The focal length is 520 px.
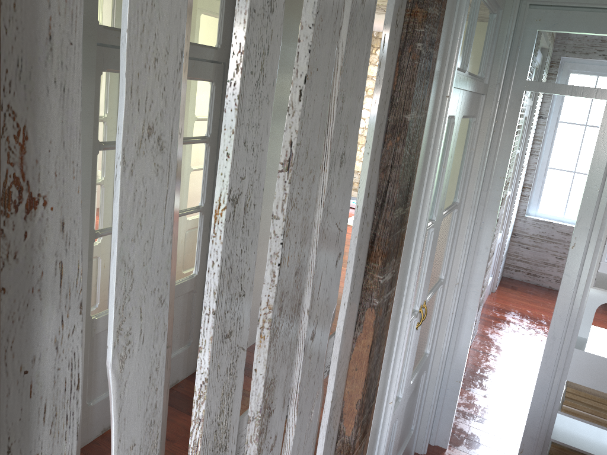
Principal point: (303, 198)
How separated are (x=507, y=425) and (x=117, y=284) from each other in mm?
3563

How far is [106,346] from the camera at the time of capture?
111 inches

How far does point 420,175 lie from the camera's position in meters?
1.61

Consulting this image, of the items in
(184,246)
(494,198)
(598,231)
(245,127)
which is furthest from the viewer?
(184,246)

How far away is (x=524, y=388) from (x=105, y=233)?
3.22 metres

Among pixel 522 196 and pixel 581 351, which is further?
pixel 522 196

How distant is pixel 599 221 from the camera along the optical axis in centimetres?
260

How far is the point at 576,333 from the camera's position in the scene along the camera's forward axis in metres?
2.74

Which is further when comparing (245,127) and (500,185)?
(500,185)

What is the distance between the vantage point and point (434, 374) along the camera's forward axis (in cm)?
298

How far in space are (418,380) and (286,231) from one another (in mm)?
2036

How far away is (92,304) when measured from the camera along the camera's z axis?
150 inches

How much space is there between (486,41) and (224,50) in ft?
4.94

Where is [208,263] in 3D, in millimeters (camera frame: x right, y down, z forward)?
(-142, 98, 785)

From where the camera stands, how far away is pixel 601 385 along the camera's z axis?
2.73 meters

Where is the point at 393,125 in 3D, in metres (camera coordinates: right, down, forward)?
(0.24, -0.19, 1.39)

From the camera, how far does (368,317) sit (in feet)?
4.91

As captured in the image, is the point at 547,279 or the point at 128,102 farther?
the point at 547,279

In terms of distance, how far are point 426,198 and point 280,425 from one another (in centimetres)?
87

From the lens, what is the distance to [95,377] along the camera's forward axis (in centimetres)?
278

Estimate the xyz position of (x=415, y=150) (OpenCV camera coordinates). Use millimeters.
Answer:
(319, -136, 1492)

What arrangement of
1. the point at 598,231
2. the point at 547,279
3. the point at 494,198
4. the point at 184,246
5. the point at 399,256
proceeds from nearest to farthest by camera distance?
the point at 399,256, the point at 598,231, the point at 494,198, the point at 184,246, the point at 547,279

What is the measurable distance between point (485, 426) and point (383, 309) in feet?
7.91
